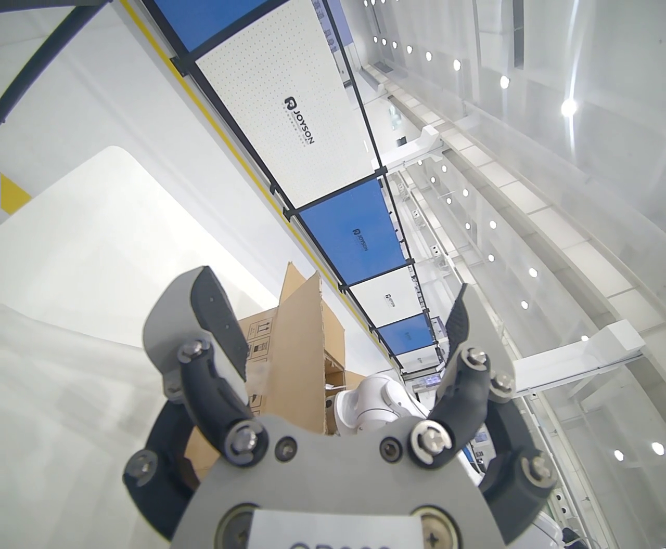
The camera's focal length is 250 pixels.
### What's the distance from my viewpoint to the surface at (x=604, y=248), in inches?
200.0 inches

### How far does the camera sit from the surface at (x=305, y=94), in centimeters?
196.0 centimeters

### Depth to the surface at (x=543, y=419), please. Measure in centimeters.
669.8 centimeters

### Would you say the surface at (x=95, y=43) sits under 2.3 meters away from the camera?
yes

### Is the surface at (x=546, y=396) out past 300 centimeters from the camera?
yes

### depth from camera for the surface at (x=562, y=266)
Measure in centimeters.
589.5 centimeters

